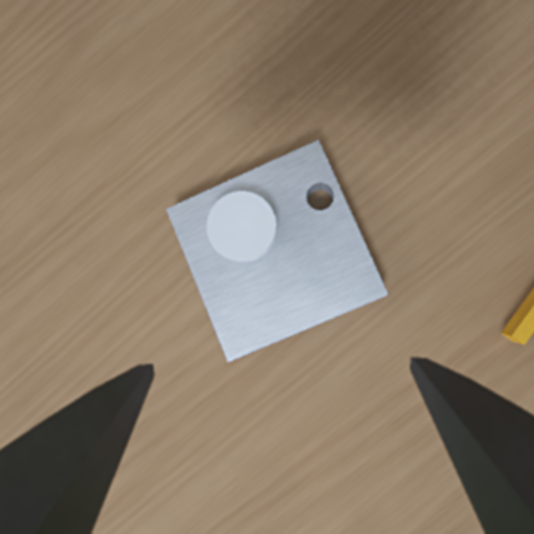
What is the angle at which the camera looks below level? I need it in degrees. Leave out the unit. 82
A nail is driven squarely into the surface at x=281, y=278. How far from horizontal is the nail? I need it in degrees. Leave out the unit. 90
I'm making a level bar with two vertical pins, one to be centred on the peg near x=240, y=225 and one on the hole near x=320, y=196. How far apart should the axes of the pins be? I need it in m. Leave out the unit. 0.055
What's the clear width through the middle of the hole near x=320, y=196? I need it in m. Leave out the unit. 0.019
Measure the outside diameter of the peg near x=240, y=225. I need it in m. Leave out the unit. 0.046
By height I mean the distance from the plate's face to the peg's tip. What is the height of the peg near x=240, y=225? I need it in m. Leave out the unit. 0.011
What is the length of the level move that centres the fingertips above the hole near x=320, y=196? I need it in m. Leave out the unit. 0.083
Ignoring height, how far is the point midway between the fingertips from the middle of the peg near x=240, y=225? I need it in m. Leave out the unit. 0.074
